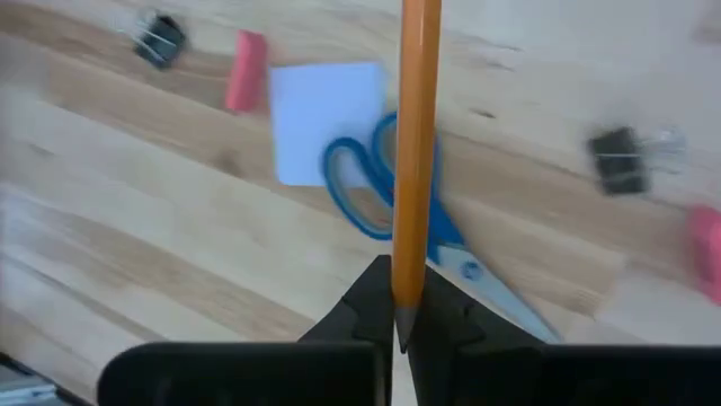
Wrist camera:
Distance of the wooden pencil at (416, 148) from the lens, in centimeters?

7.4 centimeters

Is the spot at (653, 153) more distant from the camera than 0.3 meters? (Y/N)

N

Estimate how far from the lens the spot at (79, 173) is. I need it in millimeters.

318 millimeters

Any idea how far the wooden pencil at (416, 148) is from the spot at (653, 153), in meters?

0.185 meters

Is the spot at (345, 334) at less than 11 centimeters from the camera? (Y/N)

Y

